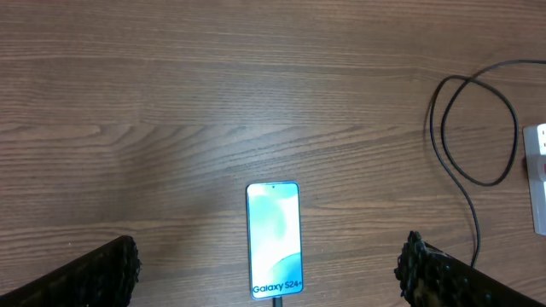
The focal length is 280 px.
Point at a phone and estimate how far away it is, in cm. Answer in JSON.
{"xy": [275, 260], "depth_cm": 38.9}
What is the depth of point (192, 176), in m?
0.375
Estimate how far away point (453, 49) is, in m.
0.503
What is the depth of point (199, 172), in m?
0.378
